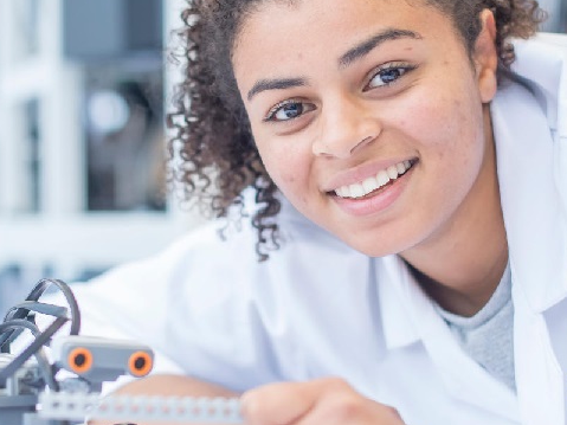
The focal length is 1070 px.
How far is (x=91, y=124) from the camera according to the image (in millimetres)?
3068

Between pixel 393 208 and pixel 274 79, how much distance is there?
13 cm

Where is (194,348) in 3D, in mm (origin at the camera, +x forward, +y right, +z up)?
(1045, -87, -133)

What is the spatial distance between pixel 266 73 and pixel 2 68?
198cm

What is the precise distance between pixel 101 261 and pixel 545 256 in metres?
1.50

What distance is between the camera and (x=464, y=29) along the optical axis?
86cm

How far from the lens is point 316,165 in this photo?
819 mm

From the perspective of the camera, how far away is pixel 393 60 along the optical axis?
2.53 feet

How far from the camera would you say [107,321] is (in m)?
1.06

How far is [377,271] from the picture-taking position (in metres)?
1.00

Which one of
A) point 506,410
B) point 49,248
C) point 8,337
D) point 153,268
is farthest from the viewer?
point 49,248

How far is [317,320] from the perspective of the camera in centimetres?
100

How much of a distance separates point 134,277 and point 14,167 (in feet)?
5.77

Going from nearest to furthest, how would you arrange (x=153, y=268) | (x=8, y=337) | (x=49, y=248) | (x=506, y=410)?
(x=8, y=337), (x=506, y=410), (x=153, y=268), (x=49, y=248)

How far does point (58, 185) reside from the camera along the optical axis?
2.32 metres

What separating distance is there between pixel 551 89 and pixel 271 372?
391 mm

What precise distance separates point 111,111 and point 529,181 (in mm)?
2412

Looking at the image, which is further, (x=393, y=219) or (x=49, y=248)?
(x=49, y=248)

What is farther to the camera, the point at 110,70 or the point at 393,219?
the point at 110,70

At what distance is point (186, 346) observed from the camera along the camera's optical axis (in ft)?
3.43

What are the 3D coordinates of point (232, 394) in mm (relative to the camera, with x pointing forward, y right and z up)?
(1035, -49, -177)

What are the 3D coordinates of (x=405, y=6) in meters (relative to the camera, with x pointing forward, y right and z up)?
(0.80, 0.09, 0.15)

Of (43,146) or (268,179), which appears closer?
(268,179)
